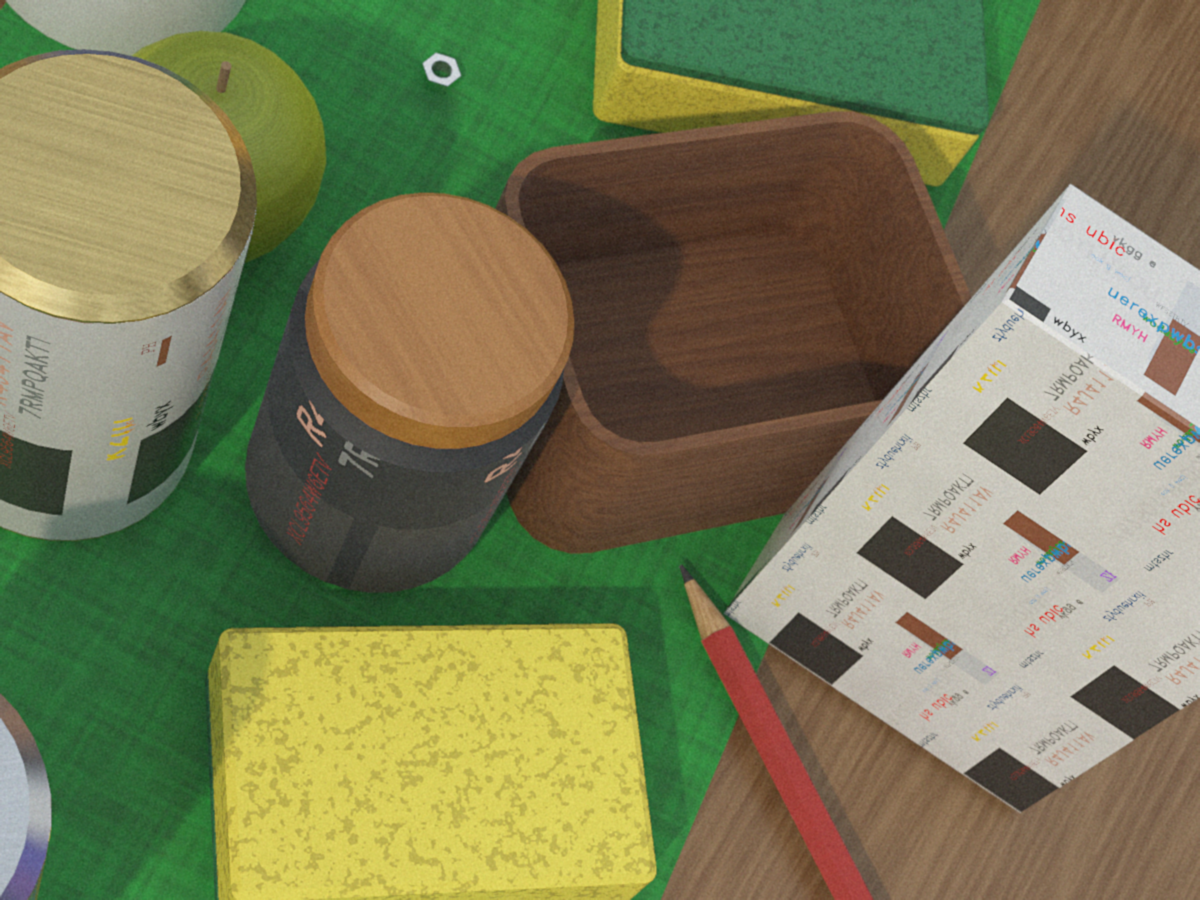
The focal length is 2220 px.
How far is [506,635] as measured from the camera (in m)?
0.537

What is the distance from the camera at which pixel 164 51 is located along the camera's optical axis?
55.8 cm

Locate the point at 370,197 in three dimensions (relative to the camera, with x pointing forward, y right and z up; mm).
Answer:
(617, -64, 70)

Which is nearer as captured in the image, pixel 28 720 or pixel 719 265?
pixel 28 720

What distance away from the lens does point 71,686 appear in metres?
0.534

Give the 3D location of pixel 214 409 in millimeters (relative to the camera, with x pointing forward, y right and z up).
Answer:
(576, -100, 11)

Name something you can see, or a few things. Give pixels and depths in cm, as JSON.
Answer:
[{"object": "bin", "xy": [723, 317], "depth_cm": 62.9}, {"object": "jar", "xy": [407, 391], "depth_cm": 48.1}]

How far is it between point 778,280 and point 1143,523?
0.191 m

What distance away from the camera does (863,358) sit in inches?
24.93

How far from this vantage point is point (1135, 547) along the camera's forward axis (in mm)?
479

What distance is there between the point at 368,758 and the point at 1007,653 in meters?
0.155

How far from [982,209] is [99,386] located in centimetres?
31.0

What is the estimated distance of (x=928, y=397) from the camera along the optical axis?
0.477m

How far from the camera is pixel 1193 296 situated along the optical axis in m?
0.455

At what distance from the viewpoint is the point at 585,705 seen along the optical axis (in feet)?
1.755

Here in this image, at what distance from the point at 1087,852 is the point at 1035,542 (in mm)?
135

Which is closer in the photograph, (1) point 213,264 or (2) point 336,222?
(1) point 213,264

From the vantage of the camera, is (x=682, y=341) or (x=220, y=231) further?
(x=682, y=341)
